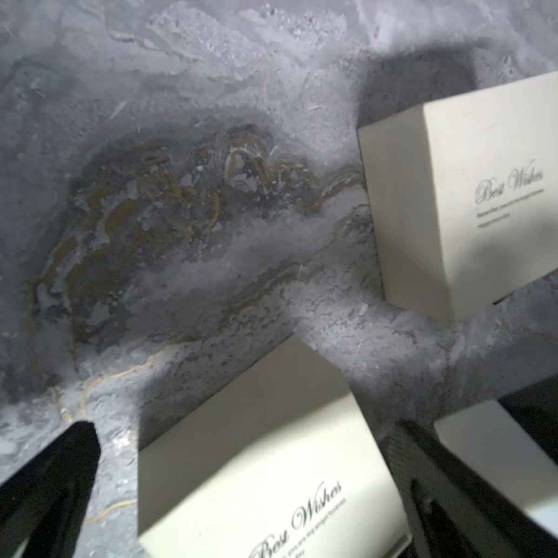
**Horizontally speaking, is the cream drawer-style jewelry box @ (x=468, y=175) right of the tool tip?**
Yes.

**how far till the fingertips are even with the cream drawer-style jewelry box @ (x=468, y=175)**
5.7 cm.

**In the gripper's camera frame: up or down to point at the cream drawer-style jewelry box @ (x=468, y=175)?**
Up.

